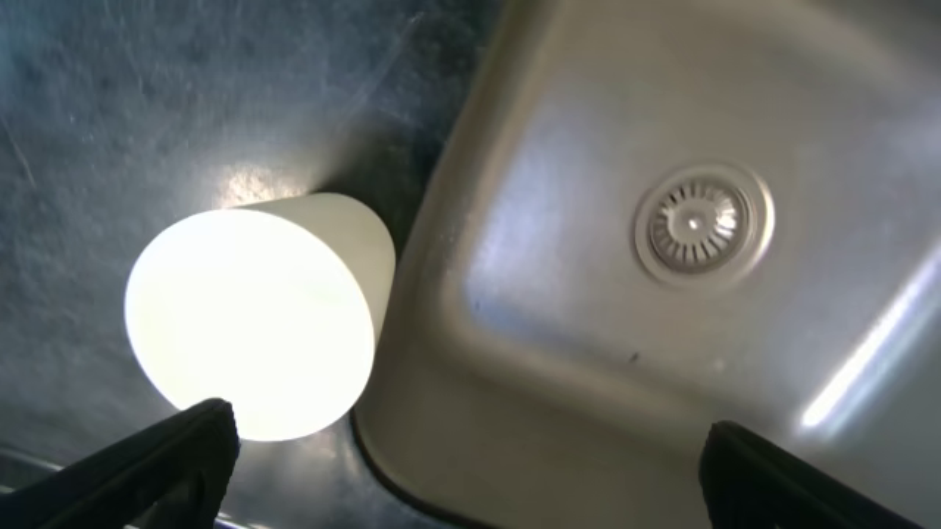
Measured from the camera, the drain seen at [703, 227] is 23.0 centimetres away.
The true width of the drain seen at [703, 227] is 6.5 centimetres.
